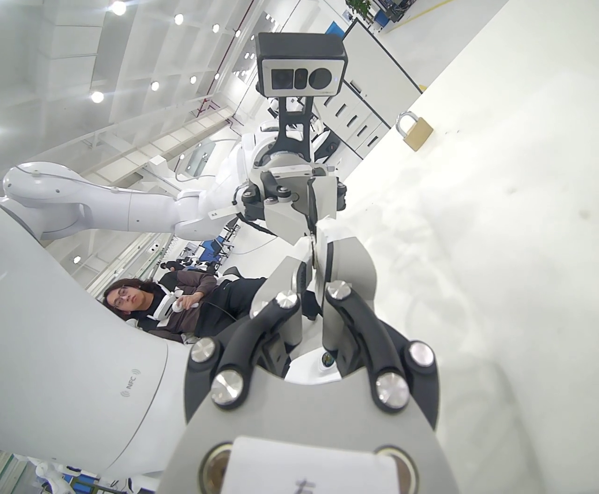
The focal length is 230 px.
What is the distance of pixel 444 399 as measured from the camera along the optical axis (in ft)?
0.540

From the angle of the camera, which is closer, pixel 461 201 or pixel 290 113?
pixel 290 113

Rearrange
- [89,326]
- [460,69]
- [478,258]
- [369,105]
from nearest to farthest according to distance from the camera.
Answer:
[478,258] → [89,326] → [460,69] → [369,105]

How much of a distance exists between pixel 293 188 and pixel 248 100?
23.497ft

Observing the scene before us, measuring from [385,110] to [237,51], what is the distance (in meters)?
5.596

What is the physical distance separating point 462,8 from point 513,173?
4031 mm

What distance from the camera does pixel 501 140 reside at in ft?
0.795

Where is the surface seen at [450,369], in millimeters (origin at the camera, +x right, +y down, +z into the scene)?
(121, 108, 173)

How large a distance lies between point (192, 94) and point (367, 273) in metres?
6.849

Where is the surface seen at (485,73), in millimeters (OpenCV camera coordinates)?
(287, -256, 322)

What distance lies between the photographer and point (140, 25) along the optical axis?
3.059m

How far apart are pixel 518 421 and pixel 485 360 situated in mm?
41

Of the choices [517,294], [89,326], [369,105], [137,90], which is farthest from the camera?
[137,90]

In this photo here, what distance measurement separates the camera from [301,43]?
15.2 cm

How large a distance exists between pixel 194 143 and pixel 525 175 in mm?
6744

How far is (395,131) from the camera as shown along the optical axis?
0.486m

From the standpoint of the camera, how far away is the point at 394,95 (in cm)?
197.2

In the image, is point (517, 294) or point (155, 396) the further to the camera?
point (155, 396)

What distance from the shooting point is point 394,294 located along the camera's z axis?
10.41 inches

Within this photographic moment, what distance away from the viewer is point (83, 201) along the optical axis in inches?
16.16

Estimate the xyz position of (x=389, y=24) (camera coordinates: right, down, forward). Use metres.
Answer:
(2.025, -4.935, 4.814)

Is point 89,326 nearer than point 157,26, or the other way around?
point 89,326

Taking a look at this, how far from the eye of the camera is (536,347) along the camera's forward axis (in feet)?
0.438
